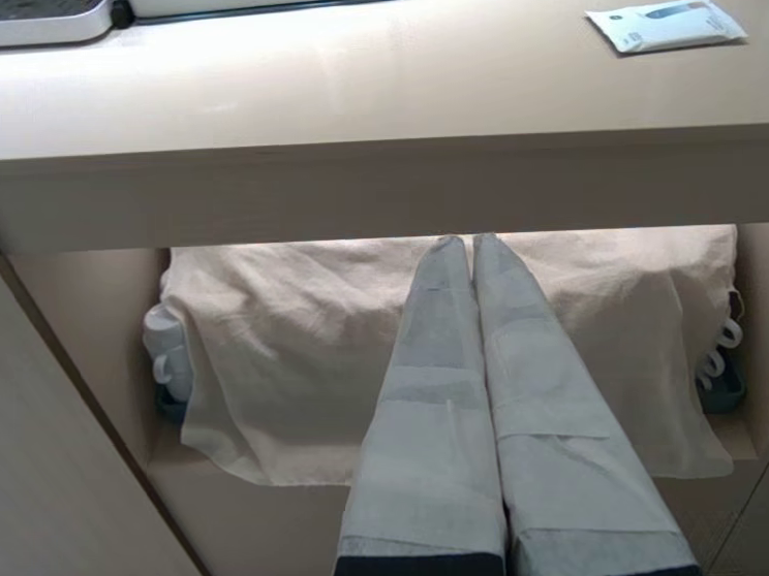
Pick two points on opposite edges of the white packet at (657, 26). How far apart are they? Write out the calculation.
Actual size ≈ 12.3 cm
Edge pixels: (605, 34), (729, 16)
Apparent size = √((729 − 605)² + (34 − 16)²) = 125 px
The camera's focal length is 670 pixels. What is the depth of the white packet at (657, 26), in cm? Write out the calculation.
Distance from the camera = focal length × actual size ÷ apparent size = 670 × 12.3 ÷ 125 = 65.9 cm
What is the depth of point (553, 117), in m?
0.539
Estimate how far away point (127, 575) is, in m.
1.103
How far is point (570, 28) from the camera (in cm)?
66.3
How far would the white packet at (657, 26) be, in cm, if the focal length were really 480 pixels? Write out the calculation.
Distance from the camera = focal length × actual size ÷ apparent size = 480 × 12.3 ÷ 125 = 47.2 cm
